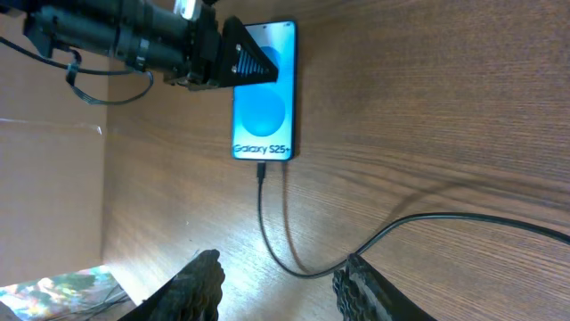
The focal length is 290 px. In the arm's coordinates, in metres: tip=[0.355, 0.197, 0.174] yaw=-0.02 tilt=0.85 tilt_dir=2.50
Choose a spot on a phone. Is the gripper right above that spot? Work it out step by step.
Phone: at (264, 101)
Where the gripper would land: (438, 208)
Error right in the picture ≈ -0.184 m
Error up in the picture ≈ 0.108 m
Picture right, in the arm's axes = (cos(yaw), sin(yaw)) = (cos(-0.02), sin(-0.02)) = (1.000, -0.020)
Picture up, in the arm's axes = (-sin(yaw), cos(yaw)) = (0.020, 1.000)
Move = error right · picture right + error up · picture up = -0.184 · (1.000, -0.020) + 0.108 · (0.020, 1.000) = (-0.182, 0.112) m
Goal = tip + move = (0.355, 0.197) + (-0.182, 0.112) = (0.173, 0.309) m
Distance to move = √((-0.182)² + 0.112²) = 0.214 m
Lined up (within 0.02 m)? 0.214 ≥ 0.02, so no
